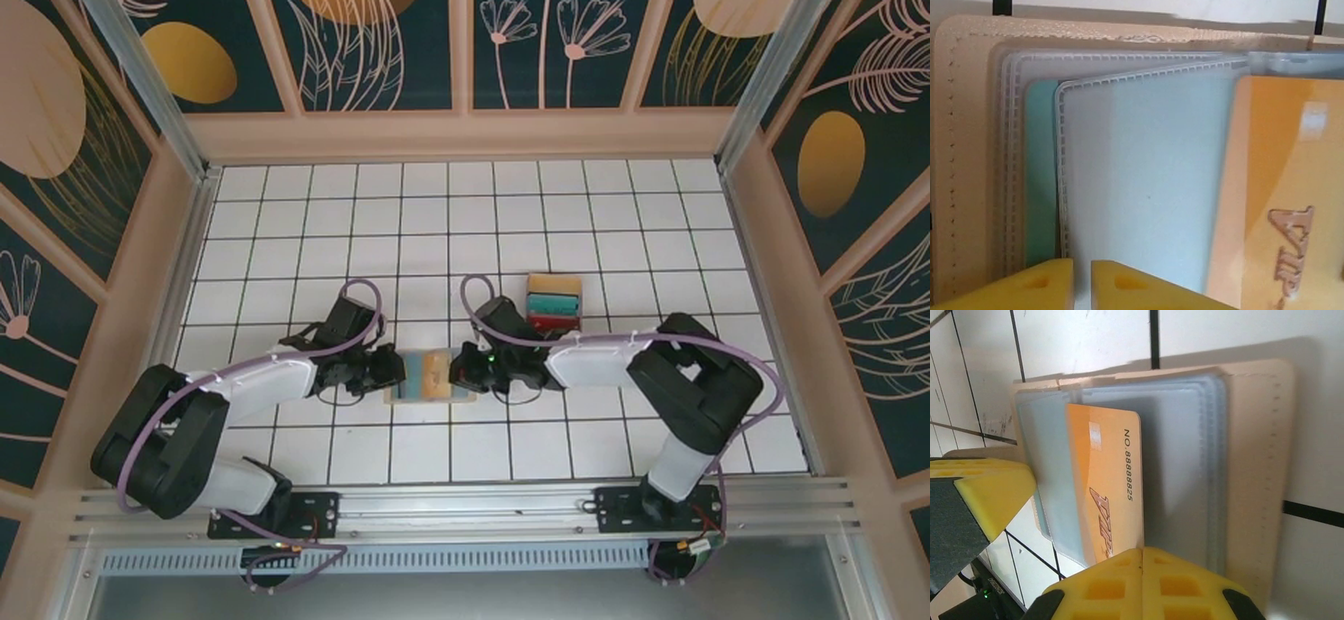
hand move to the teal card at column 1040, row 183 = 0.9 centimeters to the left, 2.1 centimeters up and 0.5 centimeters forward
